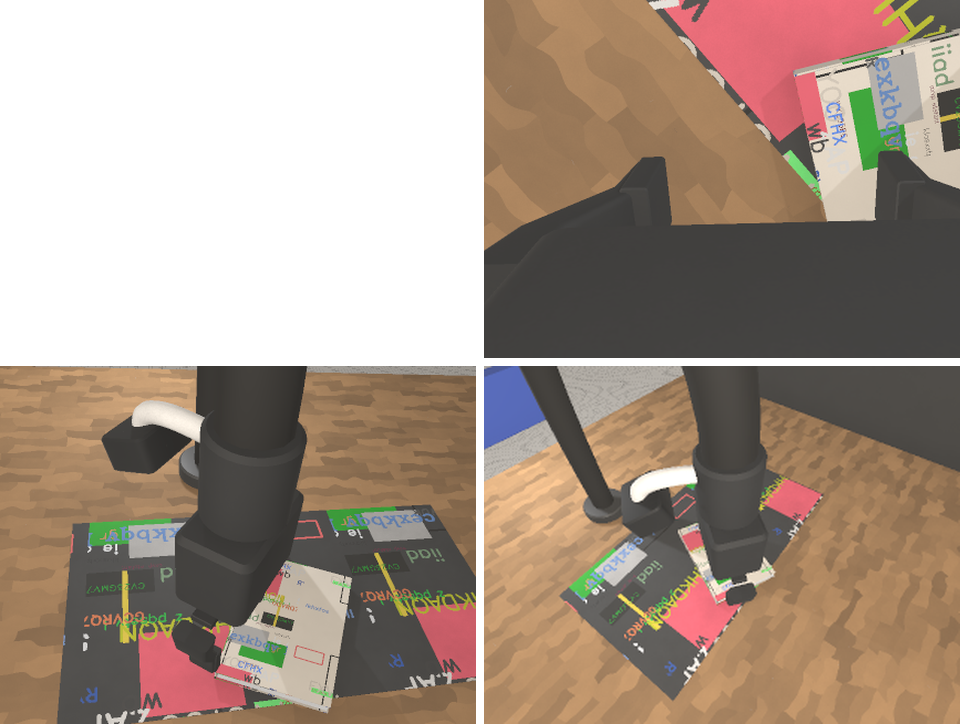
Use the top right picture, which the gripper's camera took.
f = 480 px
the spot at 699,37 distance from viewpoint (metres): 0.27
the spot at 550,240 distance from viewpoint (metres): 0.08
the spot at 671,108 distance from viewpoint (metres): 0.28
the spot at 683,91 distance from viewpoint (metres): 0.28
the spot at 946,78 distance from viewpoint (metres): 0.25
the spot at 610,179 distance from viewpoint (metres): 0.30
